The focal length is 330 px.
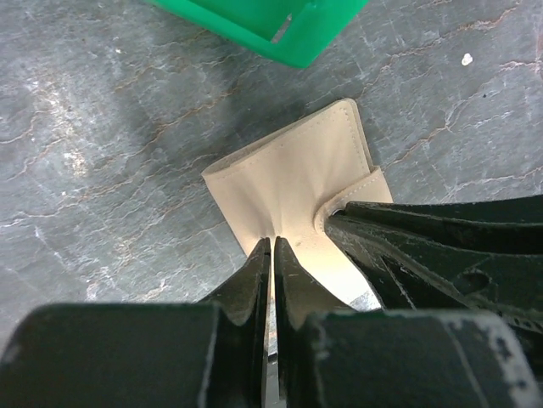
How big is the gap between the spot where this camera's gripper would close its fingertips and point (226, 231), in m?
0.030

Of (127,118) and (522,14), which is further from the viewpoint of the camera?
(522,14)

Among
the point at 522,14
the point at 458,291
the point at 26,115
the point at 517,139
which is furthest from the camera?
the point at 517,139

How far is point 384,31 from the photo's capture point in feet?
0.516

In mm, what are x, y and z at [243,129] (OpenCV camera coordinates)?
(-15, -34, 151)

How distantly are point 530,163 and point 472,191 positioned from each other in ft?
0.172

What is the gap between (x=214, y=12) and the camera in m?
0.102

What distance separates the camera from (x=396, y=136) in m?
0.182

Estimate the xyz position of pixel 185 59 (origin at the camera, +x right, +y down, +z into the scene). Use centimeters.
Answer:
(-3.7, -5.9, 13.3)

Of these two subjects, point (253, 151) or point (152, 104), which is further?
point (253, 151)

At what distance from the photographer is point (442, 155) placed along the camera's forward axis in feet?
0.651

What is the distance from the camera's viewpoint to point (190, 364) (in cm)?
3.0

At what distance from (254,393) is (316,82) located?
0.131m

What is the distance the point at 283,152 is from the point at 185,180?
1.85 inches

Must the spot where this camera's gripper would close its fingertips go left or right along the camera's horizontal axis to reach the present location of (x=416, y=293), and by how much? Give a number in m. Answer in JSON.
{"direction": "right", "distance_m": 0.051}

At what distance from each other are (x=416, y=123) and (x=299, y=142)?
0.238 feet

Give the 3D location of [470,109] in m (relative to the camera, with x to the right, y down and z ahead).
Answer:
(0.113, -0.056, 0.193)

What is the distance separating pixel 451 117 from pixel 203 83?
0.141 meters

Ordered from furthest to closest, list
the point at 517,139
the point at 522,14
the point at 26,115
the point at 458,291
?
the point at 517,139, the point at 522,14, the point at 26,115, the point at 458,291

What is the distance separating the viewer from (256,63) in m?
0.143

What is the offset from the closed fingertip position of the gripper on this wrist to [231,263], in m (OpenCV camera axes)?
(-0.022, 0.011, 0.026)

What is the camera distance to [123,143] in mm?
136

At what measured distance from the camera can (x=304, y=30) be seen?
10.3cm

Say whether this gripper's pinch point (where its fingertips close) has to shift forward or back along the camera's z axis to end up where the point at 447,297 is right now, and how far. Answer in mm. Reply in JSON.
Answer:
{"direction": "back", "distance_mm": 55}

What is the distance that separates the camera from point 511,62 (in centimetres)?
19.0

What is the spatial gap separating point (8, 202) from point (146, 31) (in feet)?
0.282

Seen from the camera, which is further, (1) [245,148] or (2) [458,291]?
(1) [245,148]
